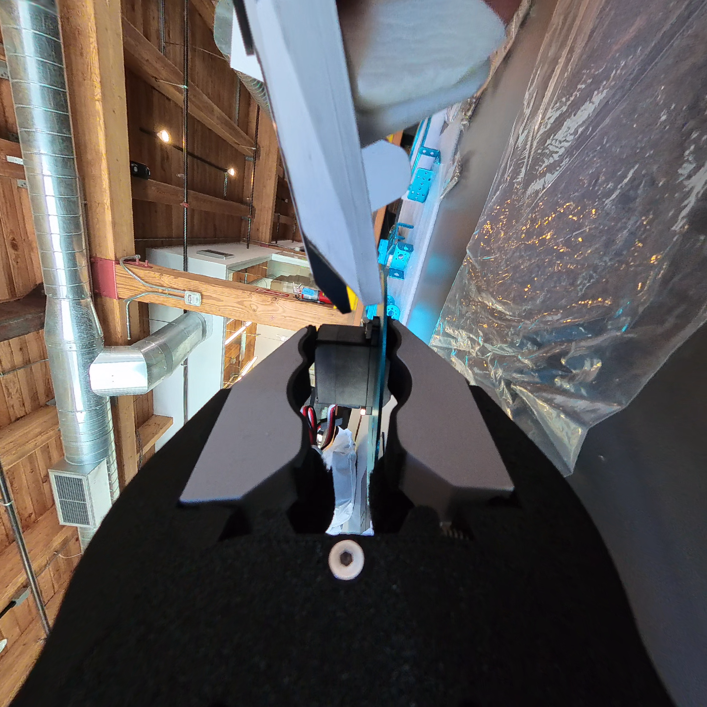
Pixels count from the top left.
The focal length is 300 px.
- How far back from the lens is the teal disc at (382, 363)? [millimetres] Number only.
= 113
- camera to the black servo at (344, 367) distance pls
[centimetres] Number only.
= 15
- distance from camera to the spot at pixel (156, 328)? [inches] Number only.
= 161
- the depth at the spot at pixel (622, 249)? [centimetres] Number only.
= 10
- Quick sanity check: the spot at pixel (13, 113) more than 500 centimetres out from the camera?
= no
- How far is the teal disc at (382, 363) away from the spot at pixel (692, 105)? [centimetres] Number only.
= 12
